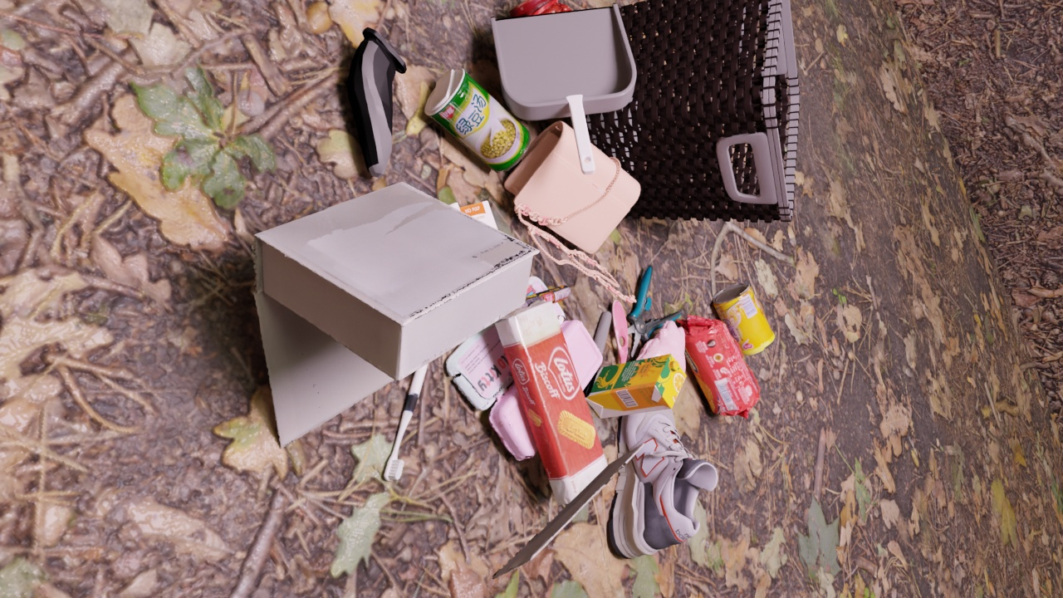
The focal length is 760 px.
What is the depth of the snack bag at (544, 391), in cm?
86.8
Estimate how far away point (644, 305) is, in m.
1.105
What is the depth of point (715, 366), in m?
1.117
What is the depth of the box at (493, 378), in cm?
91.1
